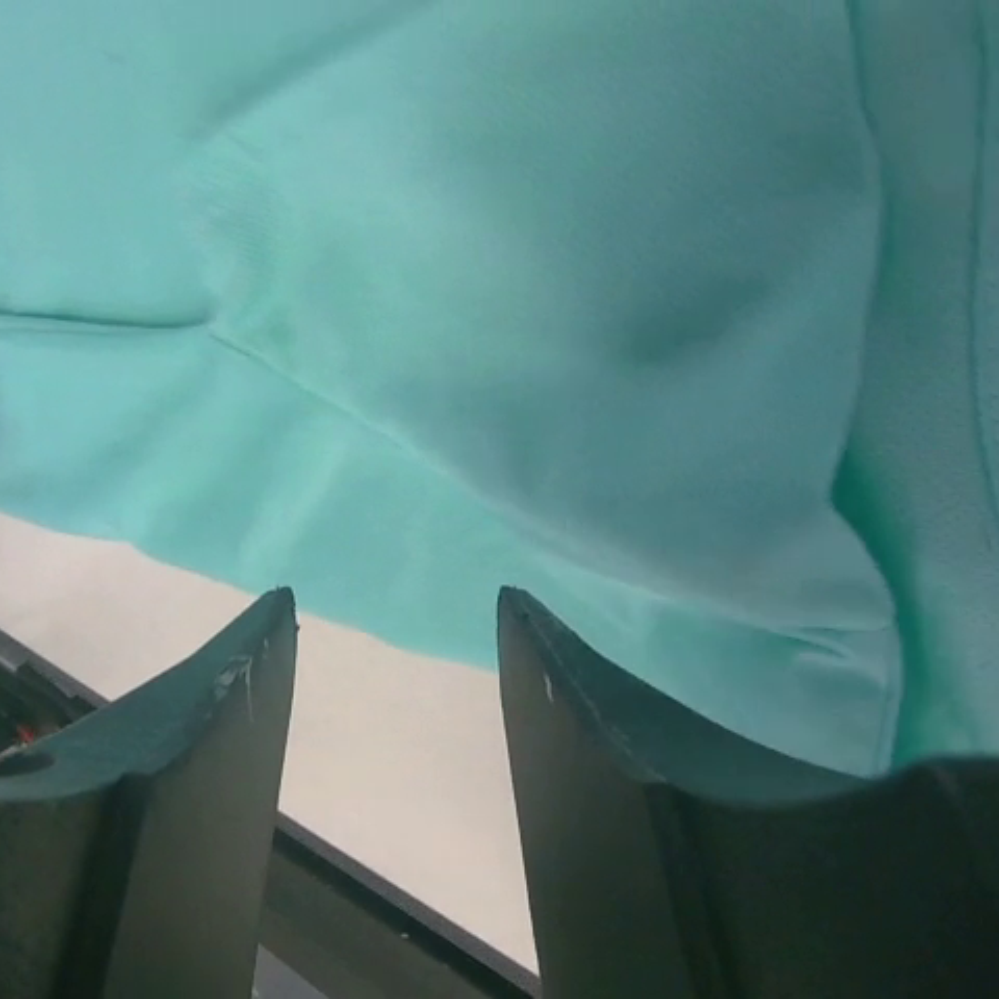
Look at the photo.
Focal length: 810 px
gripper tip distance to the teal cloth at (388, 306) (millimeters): 79
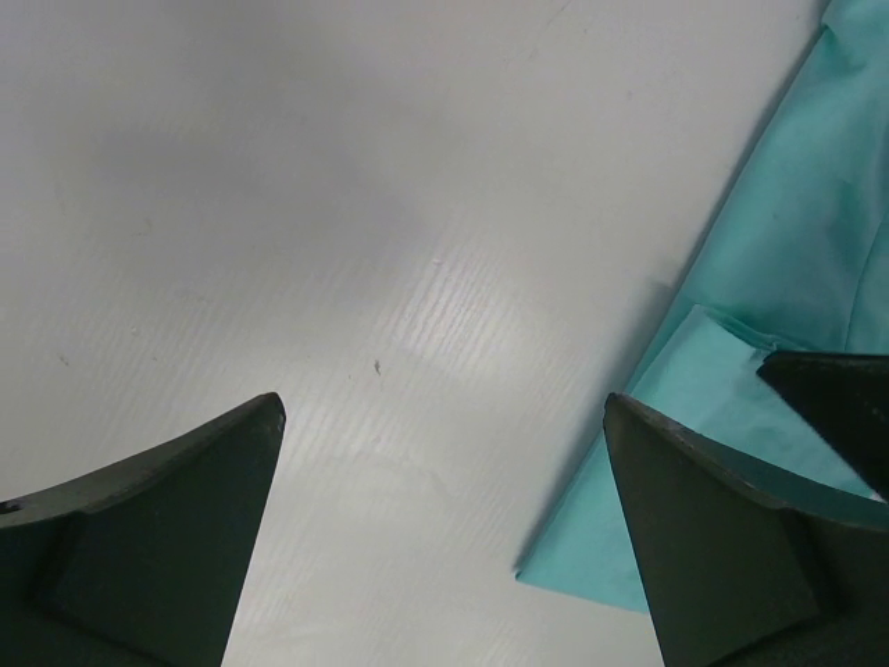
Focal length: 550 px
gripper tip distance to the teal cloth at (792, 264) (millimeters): 239
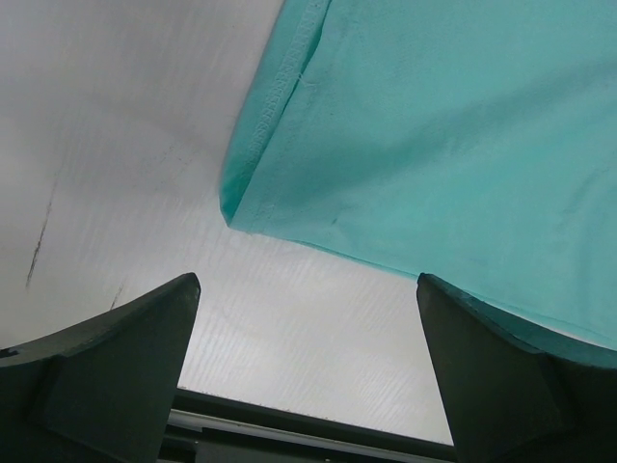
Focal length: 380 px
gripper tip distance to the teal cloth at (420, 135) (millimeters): 98
